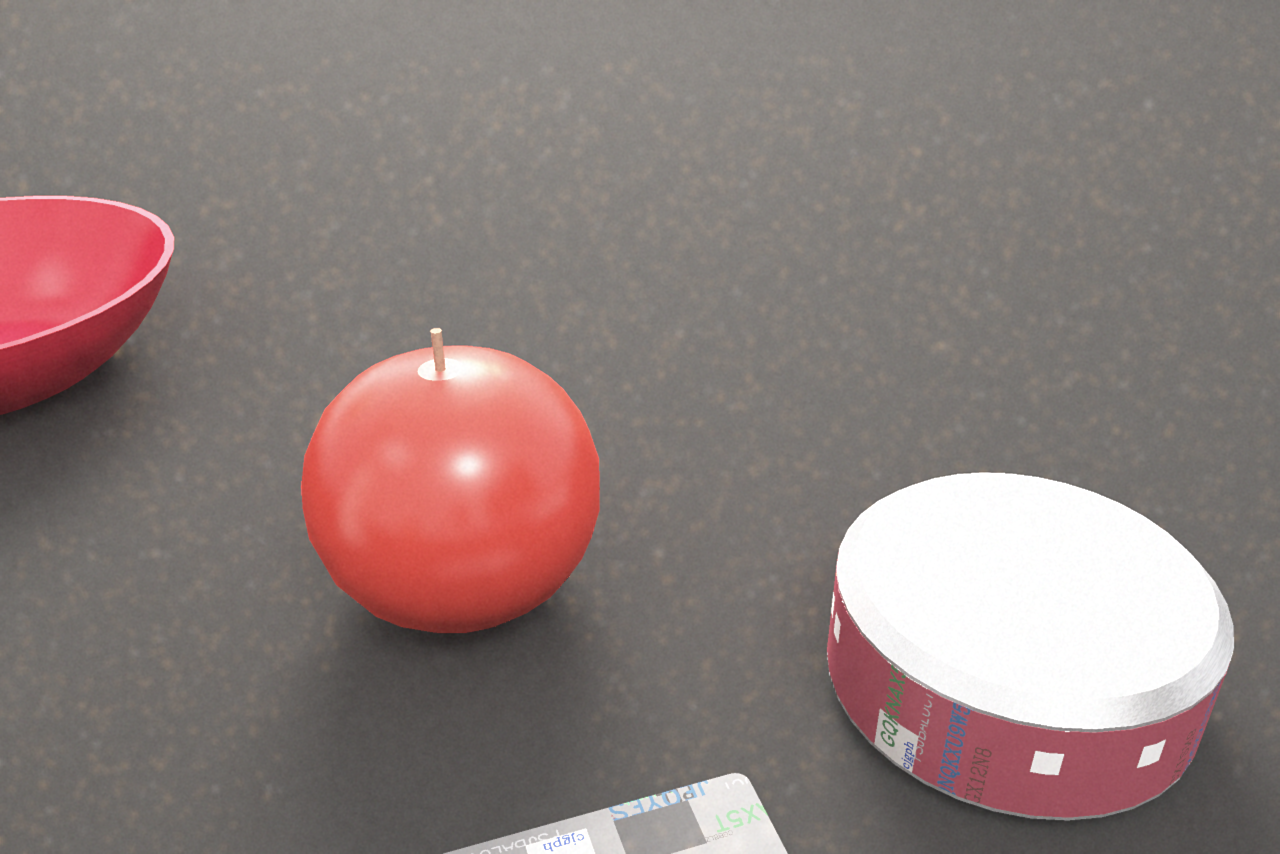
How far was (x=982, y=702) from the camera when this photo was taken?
0.718 ft

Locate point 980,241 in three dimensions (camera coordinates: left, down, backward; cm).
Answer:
(-15.2, -8.3, -49.4)

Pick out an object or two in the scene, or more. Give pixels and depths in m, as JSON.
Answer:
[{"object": "can", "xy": [1026, 644], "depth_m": 0.228}]

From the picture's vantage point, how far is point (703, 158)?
0.591m

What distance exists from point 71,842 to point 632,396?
21.4 cm

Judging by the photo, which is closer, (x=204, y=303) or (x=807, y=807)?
(x=807, y=807)

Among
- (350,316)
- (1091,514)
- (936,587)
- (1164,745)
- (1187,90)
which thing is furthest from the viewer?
(1187,90)

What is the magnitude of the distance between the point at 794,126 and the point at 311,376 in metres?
0.353

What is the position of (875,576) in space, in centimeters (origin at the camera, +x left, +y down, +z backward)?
(-5.2, 3.3, -24.7)

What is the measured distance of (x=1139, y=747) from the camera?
219mm

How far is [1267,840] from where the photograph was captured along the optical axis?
0.229 meters

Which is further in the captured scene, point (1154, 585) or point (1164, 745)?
point (1154, 585)

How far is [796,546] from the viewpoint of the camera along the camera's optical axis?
312mm

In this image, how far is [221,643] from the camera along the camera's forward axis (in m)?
0.280

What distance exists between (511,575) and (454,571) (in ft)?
0.044

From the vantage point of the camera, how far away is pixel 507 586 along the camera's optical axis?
0.254 m

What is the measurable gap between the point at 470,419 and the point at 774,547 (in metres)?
0.105

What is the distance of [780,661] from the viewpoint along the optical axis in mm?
274
